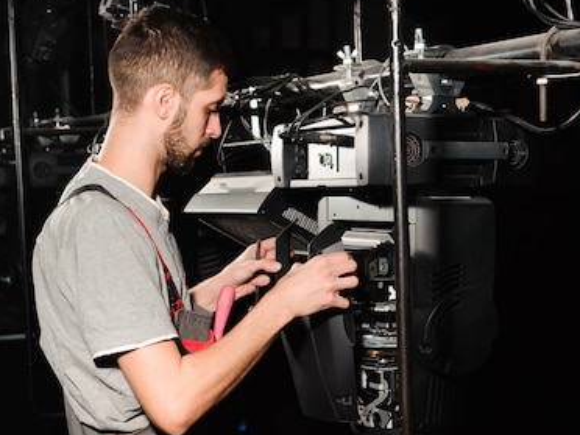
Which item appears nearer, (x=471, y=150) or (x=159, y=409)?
(x=159, y=409)

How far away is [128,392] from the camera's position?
1798 mm

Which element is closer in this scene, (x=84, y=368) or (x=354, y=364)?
(x=84, y=368)

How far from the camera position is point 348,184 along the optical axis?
7.62 ft

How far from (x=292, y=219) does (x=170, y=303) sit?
37.8 inches

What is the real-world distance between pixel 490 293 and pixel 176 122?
34.8 inches

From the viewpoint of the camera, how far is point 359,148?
227cm

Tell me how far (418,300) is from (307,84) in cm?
84

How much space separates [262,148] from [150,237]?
1.47 m

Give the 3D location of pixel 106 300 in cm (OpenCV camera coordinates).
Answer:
(-29, 13, 168)

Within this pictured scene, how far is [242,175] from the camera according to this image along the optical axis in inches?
116

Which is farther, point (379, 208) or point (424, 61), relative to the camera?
point (379, 208)

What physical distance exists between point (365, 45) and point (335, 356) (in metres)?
1.74

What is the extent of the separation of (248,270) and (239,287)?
5cm

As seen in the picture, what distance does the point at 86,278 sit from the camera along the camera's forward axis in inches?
67.0

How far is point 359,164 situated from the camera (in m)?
2.27

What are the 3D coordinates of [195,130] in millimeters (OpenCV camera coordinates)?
(-173, -160, 1922)

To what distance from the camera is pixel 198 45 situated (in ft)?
6.26

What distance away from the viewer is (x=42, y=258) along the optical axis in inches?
73.3

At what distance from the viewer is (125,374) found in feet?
5.57

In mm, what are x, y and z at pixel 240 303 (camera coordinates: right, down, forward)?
(-151, 264, 3226)
